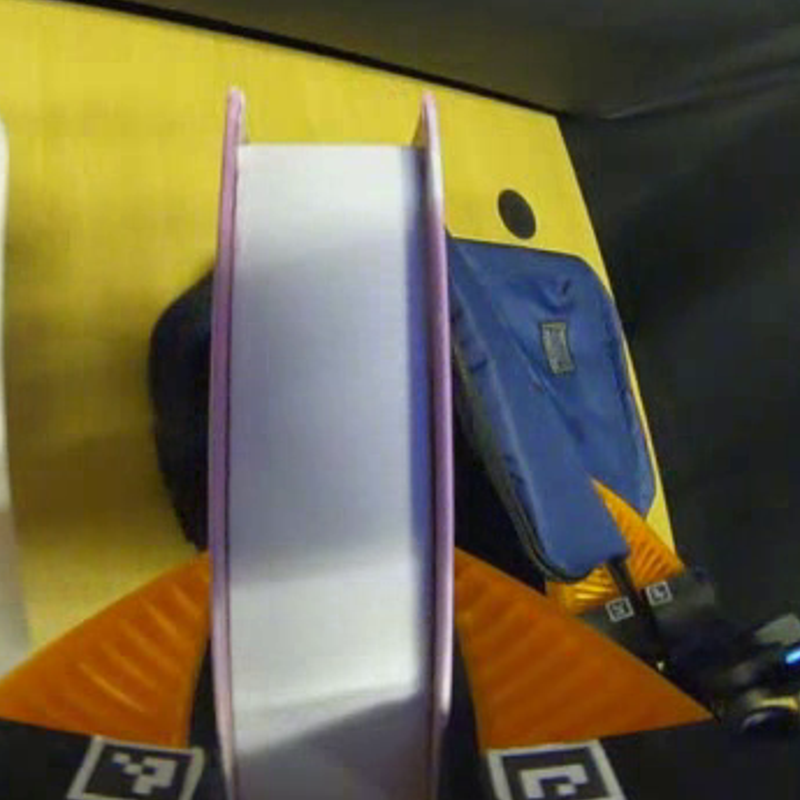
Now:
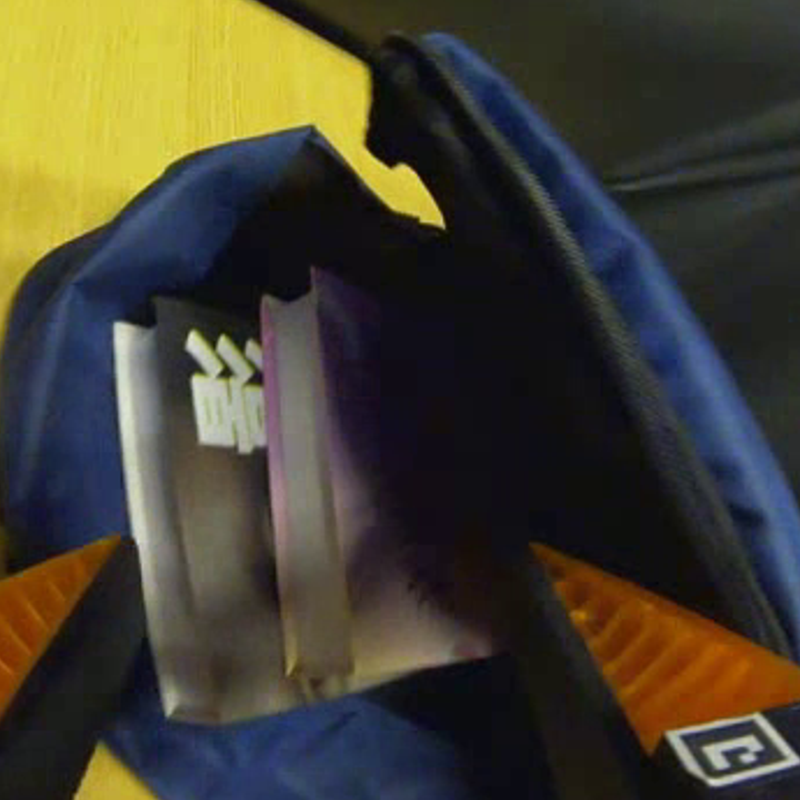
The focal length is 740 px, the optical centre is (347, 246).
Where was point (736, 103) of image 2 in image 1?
[699, 51]
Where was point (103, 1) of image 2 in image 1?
[141, 85]
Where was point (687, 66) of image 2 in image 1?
[645, 34]
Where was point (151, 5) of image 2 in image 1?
[180, 75]
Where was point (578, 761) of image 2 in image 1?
on the gripper
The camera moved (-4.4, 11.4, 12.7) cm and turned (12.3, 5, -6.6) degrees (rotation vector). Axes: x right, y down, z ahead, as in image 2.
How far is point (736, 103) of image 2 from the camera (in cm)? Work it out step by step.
Match in image 1: (699, 51)
Lens distortion: too large to triangulate
Depth by eye: about 60.2 cm
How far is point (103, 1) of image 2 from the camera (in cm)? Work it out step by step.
Match in image 1: (141, 85)
Lens distortion: too large to triangulate
Depth by eye: about 37.6 cm
